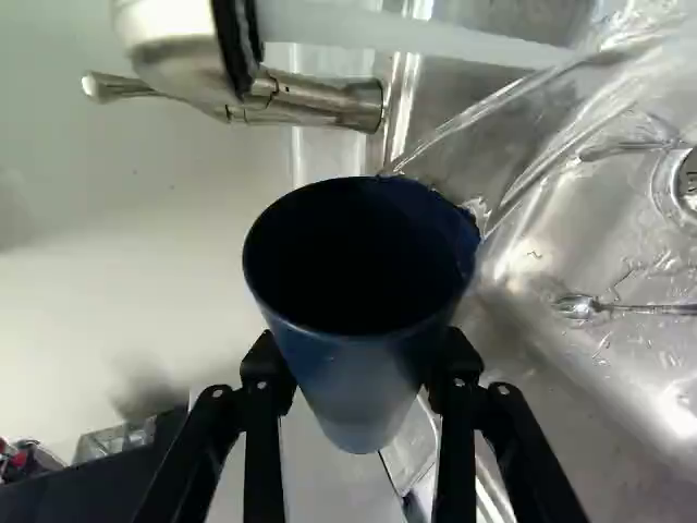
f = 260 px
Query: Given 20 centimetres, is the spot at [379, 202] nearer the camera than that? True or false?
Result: true
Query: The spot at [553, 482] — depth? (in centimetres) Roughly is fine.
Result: The estimated depth of the spot at [553, 482] from the camera is 8 centimetres.
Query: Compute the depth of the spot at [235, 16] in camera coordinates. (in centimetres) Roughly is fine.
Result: The spot at [235, 16] has a depth from the camera of 7 centimetres.
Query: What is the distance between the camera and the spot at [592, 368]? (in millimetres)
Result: Looking through the camera, the spot at [592, 368] is about 320 millimetres away.
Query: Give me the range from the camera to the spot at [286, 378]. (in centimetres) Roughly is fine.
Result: The camera sees the spot at [286, 378] at a depth of 13 centimetres.
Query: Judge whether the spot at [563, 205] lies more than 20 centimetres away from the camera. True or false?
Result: true
